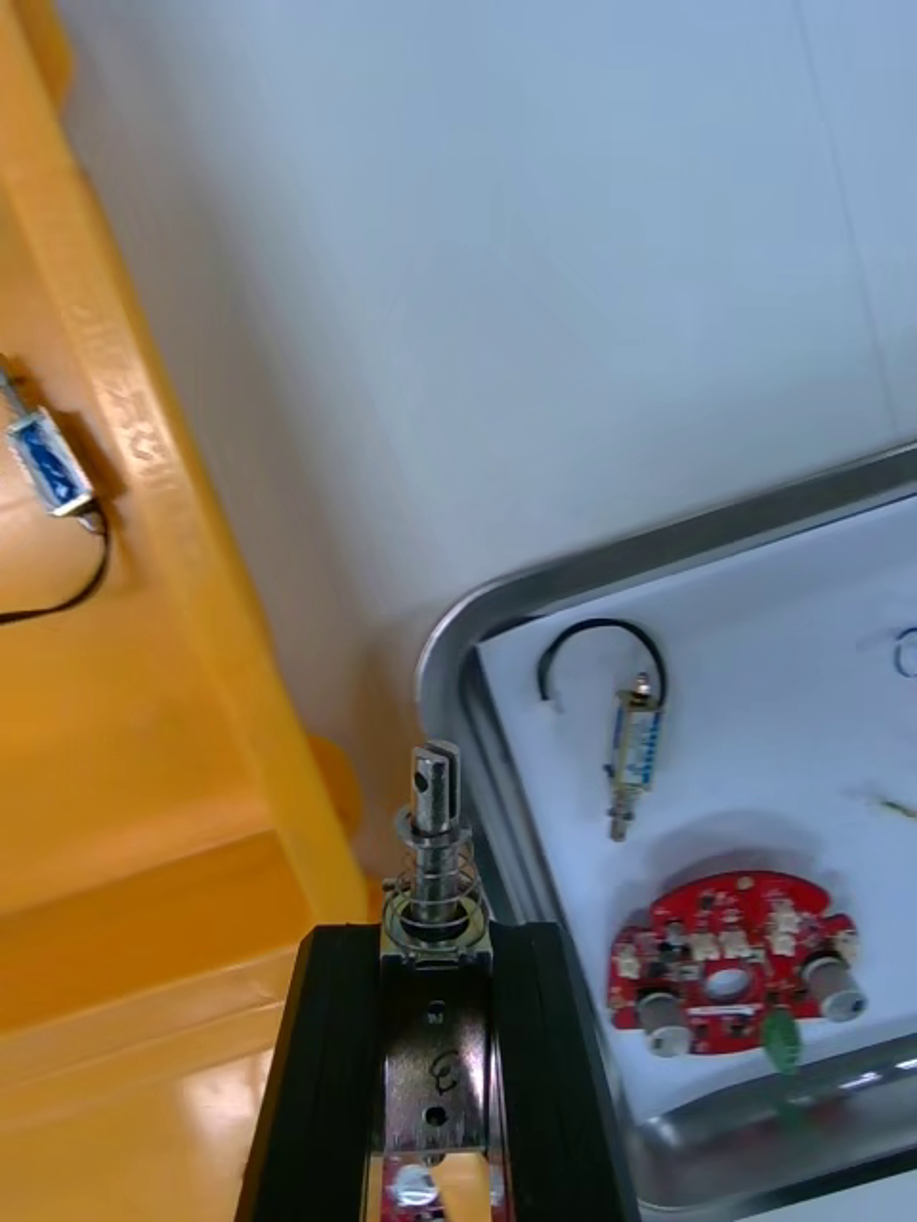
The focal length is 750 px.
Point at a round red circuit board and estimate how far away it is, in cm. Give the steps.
Position in the image: (725, 957)
Edges: (610, 962), (810, 962)
Size in pixels = 810 - 610 = 200 px
Physical size ≈ 7.4 cm
Depth = focal length * physical size / size in pixels = 750 * 7.4 / 200 = 27.8 cm
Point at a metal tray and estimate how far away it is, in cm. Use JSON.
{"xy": [868, 1114], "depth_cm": 27.9}
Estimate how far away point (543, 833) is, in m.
0.270
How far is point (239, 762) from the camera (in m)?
0.264
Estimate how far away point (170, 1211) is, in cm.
29.9
